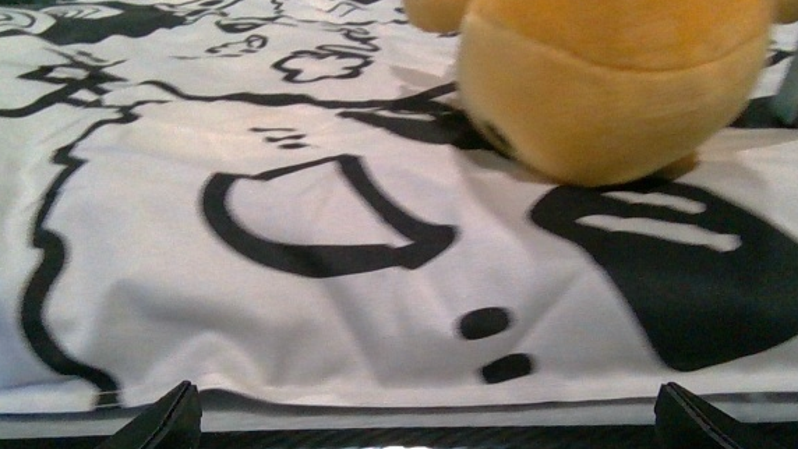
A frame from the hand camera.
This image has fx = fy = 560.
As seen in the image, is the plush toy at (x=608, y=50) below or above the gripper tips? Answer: In the image, the plush toy at (x=608, y=50) is above the gripper tips.
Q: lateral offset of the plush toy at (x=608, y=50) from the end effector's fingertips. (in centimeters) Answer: Should be 5.9 centimeters to the right.
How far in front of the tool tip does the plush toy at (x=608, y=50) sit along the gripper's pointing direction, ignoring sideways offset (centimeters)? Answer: Roughly 9.8 centimeters ahead of the tips.
